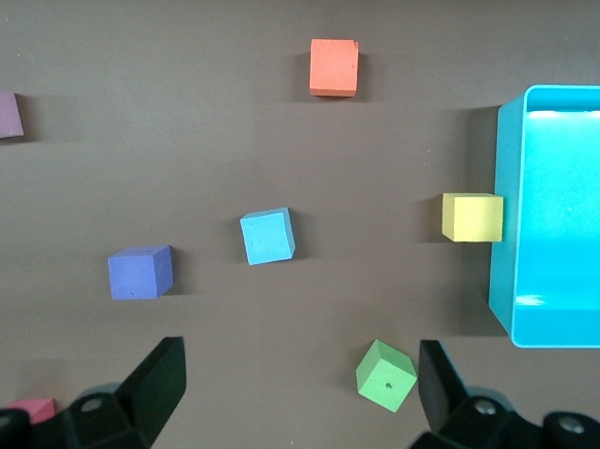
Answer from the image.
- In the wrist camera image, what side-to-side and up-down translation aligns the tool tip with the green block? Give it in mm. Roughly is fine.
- In the wrist camera view, aligning the jaws with the green block takes a move of 88 mm right and 214 mm down.
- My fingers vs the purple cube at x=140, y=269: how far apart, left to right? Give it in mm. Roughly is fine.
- Laterally, the purple cube at x=140, y=269 lies away from the gripper tips by 243 mm left.
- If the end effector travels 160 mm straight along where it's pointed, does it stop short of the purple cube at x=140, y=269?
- yes
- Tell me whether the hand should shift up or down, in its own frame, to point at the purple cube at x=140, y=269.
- For pointing at the purple cube at x=140, y=269, the required vertical shift in the tool frame is down.
